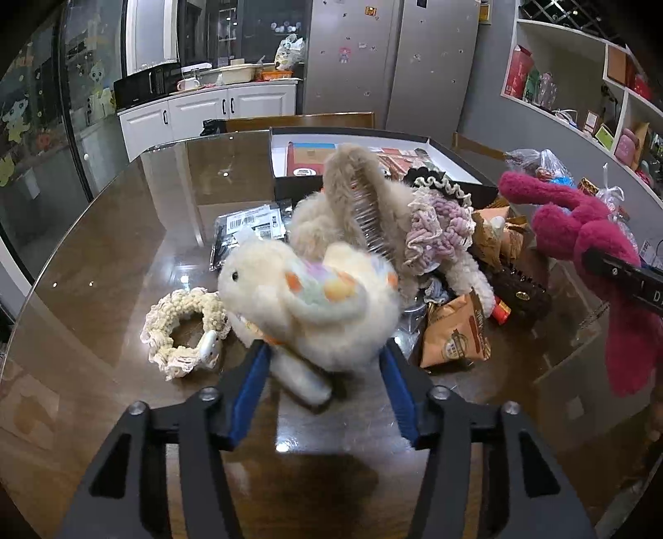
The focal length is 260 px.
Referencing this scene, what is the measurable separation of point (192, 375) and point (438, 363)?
0.528 ft

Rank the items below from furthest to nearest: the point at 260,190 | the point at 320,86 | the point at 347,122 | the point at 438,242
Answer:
the point at 320,86 > the point at 347,122 > the point at 260,190 > the point at 438,242

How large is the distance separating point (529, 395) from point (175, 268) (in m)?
0.324

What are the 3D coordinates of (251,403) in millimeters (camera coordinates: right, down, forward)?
(-28, 47, 84)

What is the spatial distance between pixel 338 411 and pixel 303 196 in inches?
7.91

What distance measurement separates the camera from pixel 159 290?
0.185 meters

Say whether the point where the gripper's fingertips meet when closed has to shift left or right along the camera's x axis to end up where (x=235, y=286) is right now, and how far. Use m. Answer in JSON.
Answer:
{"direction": "left", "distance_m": 0.042}

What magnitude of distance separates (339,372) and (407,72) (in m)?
1.429

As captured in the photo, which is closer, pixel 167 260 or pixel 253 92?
pixel 167 260

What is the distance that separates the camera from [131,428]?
5.1 centimetres

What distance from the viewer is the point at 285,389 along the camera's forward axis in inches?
5.69

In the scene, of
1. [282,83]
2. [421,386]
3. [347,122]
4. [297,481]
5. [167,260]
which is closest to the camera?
[421,386]

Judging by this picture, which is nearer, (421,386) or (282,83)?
(421,386)

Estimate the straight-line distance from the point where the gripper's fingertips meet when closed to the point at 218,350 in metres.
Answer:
0.075

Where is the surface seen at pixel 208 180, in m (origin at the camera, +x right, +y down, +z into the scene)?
(-0.166, -0.138, 0.318)

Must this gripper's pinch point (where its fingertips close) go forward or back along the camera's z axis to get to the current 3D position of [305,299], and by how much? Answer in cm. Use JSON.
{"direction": "back", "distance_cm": 3.1}

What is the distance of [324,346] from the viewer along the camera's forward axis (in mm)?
104

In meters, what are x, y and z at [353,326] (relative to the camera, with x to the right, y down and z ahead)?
(0.012, 0.020, 0.102)

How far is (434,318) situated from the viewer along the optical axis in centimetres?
15.7

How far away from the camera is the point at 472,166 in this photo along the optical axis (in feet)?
1.116

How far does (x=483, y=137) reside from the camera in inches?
41.47

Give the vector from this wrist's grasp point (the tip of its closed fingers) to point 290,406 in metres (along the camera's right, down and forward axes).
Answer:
(-0.020, 0.042, 0.007)

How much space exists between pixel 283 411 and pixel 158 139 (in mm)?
1987

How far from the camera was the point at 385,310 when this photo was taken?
0.348ft

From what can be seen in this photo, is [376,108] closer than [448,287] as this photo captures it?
No

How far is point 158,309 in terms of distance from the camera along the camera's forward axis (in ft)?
0.488

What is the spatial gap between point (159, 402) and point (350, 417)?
0.123 m
